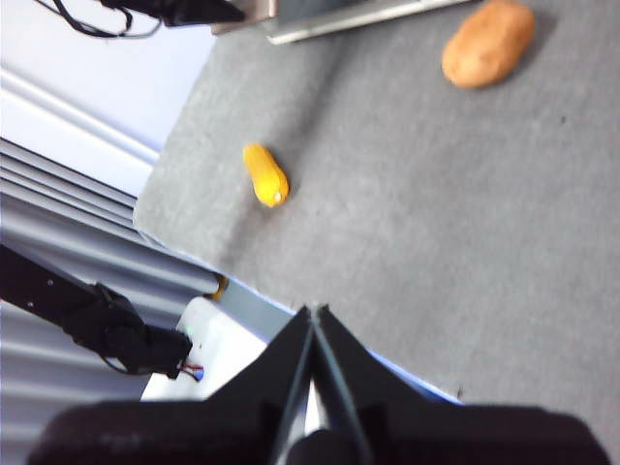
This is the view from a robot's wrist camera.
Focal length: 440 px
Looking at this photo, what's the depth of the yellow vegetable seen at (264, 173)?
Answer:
577 mm
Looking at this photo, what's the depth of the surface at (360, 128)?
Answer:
543 mm
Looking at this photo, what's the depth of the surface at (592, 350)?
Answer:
305 mm
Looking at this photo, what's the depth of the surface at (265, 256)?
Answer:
573 mm
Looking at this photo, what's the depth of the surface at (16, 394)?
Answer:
1379 mm
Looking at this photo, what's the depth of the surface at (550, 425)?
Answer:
56 mm
